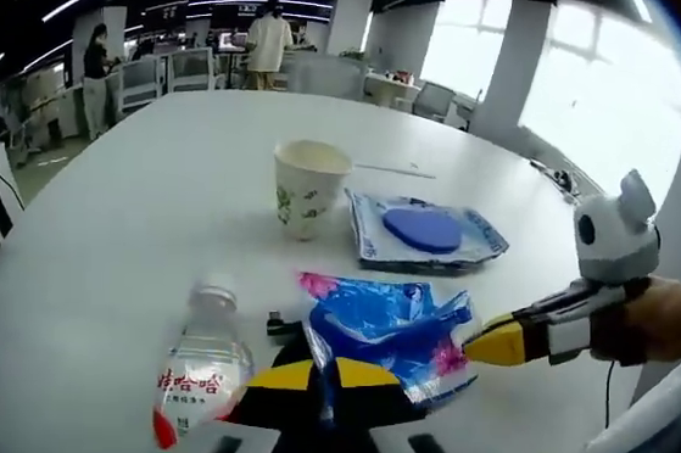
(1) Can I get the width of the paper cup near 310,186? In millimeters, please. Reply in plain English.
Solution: Around 59 mm, I'd say.
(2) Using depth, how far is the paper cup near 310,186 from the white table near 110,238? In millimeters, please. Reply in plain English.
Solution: Around 221 mm, point to point.
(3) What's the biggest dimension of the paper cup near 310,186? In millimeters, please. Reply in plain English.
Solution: 96 mm or so.
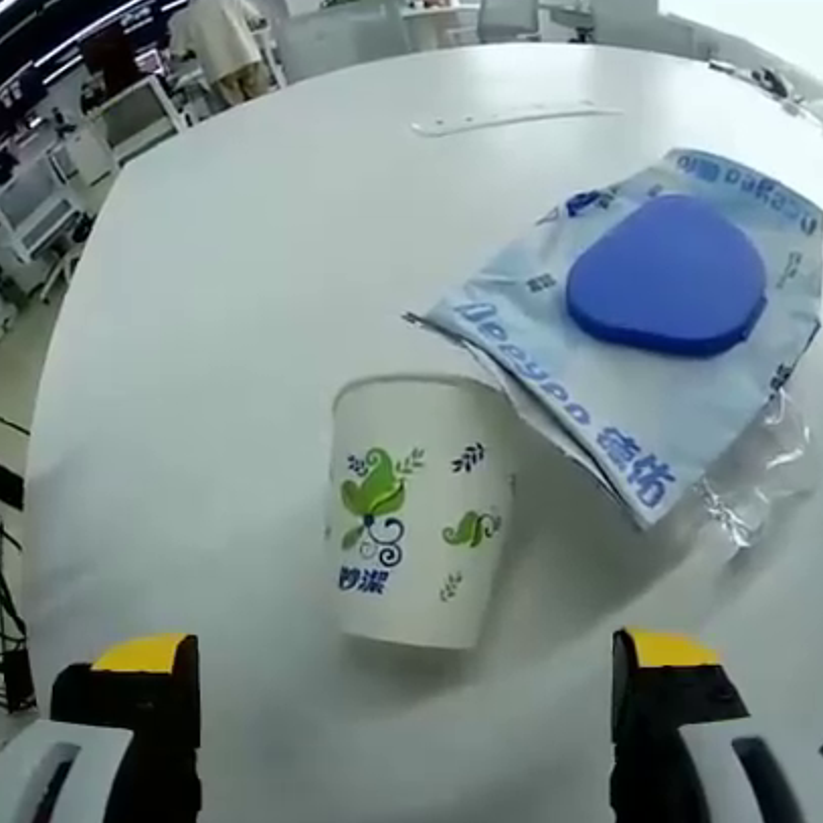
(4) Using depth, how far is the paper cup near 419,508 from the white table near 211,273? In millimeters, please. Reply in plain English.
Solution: Around 283 mm, point to point.
